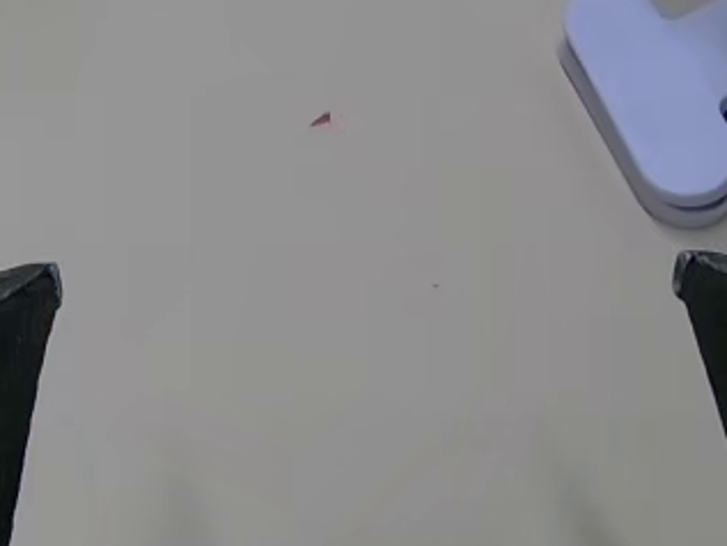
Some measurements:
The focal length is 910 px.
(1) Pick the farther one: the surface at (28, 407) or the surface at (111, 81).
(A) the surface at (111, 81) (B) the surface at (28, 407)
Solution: A
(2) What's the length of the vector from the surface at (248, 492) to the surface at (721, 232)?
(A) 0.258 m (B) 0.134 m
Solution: B
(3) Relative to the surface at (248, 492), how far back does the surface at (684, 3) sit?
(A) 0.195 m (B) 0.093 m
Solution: B
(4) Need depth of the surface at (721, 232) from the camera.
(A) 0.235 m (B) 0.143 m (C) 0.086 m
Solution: A
